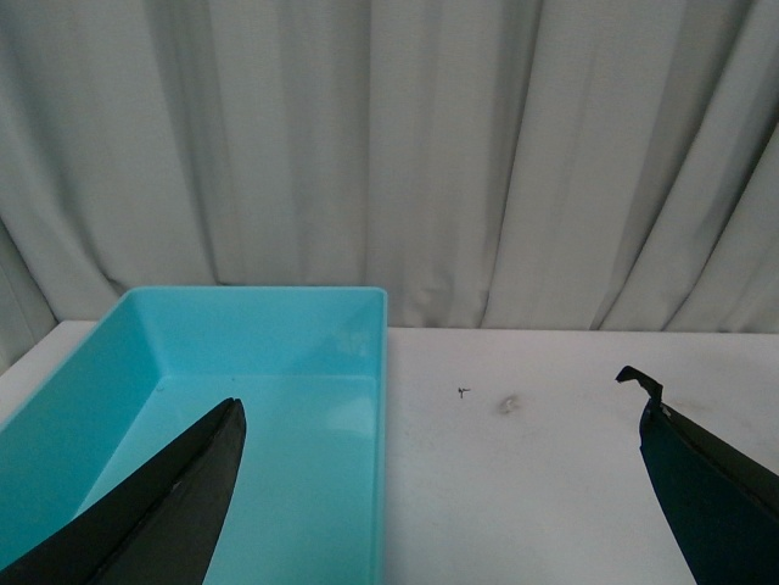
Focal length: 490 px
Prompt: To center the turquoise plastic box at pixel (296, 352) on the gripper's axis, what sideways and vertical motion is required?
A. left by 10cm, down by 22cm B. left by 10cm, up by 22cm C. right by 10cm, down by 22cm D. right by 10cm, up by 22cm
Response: A.

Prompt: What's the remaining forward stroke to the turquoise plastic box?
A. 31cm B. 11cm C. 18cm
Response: A.

